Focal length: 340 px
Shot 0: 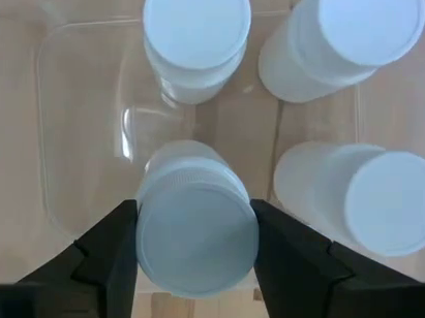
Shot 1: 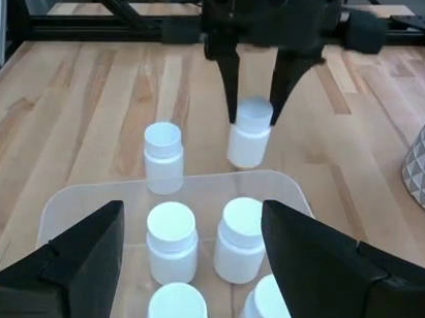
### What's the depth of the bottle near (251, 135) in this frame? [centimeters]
34.1 cm

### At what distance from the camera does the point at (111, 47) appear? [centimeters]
58.3 cm

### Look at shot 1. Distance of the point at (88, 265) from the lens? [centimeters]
6.5 cm

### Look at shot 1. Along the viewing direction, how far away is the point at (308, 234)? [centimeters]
8.7 cm

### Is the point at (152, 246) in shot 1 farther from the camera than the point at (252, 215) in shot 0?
yes

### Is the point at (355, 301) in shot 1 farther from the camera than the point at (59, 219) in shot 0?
no

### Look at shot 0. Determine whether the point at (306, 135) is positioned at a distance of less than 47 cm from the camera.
yes

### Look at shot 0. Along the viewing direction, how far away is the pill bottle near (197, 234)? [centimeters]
9.5 cm

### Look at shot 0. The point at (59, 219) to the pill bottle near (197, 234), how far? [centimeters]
12.0 cm

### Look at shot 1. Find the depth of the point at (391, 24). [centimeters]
65.8 cm

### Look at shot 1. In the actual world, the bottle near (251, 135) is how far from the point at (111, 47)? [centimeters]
36.9 cm

